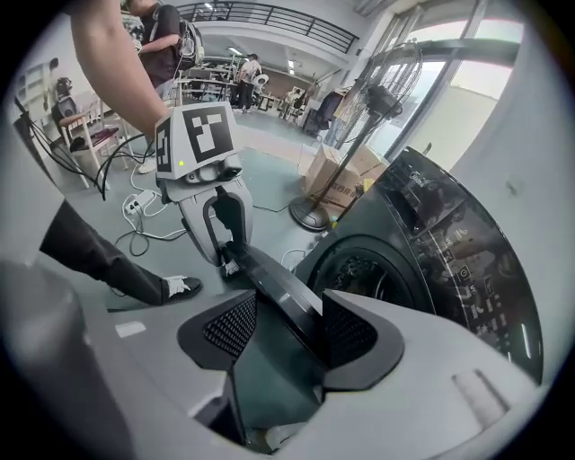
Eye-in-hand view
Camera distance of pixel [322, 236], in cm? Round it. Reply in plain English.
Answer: About 110 centimetres.
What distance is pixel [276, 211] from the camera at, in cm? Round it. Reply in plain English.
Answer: About 114 centimetres from the camera.
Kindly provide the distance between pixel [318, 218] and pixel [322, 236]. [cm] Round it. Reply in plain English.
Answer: Roughly 19 centimetres.
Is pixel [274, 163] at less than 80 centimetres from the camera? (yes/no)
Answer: No.
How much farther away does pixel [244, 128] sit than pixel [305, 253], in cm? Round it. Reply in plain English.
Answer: Around 135 centimetres, I think.
